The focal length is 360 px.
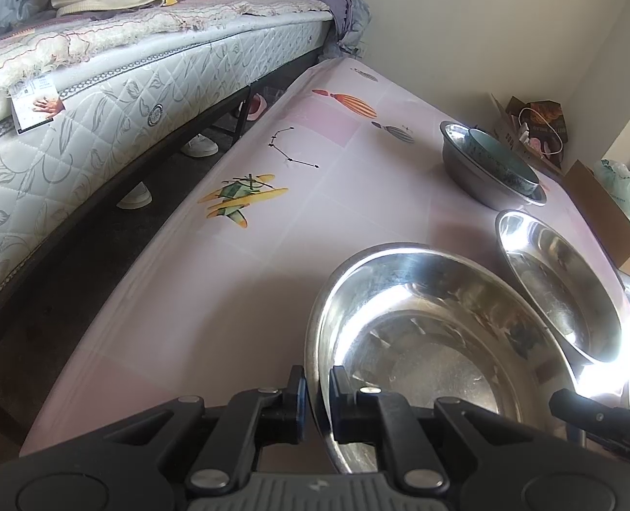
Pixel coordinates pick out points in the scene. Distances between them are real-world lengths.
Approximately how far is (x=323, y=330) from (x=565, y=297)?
0.329 m

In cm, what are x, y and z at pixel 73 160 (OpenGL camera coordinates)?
(-32.9, 13.9, -40.5)

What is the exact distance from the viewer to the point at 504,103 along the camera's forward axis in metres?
1.682

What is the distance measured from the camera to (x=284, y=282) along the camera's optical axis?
21.9 centimetres

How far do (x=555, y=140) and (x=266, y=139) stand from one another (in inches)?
67.79

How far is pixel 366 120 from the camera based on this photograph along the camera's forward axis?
459mm

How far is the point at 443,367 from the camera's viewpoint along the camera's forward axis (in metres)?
0.199

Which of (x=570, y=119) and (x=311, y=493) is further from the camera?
(x=570, y=119)

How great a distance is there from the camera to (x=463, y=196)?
15.79 inches

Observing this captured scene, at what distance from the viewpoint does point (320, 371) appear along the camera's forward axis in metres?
0.141

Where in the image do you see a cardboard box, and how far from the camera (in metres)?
(614, 220), 0.768 metres

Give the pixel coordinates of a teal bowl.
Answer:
(498, 152)

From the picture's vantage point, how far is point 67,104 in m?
0.344

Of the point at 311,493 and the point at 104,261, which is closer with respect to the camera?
the point at 311,493

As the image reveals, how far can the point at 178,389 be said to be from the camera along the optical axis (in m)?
0.154

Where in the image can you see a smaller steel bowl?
(478, 176)

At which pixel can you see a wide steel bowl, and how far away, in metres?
(436, 341), 0.209 metres

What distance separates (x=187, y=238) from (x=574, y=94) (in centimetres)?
211.6

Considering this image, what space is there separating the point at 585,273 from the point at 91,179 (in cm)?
68.3

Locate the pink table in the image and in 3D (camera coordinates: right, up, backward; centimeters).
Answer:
[265,258], at (-3.1, -0.2, -22.6)

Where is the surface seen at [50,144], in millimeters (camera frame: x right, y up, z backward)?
(-324, 146, -344)

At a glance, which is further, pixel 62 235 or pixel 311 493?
pixel 62 235

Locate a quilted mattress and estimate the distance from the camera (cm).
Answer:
(71,118), 36.3 cm
